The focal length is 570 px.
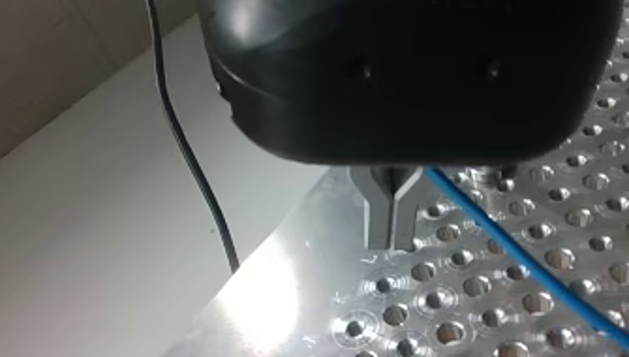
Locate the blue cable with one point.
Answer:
(554, 292)

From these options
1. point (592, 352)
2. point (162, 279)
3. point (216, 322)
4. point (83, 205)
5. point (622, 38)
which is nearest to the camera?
point (592, 352)

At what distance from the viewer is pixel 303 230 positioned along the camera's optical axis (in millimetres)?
235

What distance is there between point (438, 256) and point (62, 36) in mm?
2352

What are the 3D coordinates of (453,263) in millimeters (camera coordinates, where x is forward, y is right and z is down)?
(196, 49, 30)

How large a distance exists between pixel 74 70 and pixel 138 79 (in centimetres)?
24.0

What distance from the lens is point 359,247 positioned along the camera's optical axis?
0.217 metres

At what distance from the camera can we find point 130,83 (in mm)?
2330

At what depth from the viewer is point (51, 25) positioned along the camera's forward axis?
2.215m

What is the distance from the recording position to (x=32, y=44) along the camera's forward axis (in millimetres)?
2173

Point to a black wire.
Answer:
[190,155]

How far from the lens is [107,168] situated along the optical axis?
1.825 m

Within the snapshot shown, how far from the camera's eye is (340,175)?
25.7 centimetres

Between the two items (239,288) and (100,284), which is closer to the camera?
(239,288)

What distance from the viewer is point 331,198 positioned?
24.6 centimetres

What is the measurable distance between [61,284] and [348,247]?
1.368 m

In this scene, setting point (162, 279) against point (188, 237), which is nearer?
point (162, 279)

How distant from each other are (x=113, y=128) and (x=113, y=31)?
58.4cm

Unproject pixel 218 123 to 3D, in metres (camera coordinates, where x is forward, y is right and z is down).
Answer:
(1.790, -0.294, -0.170)
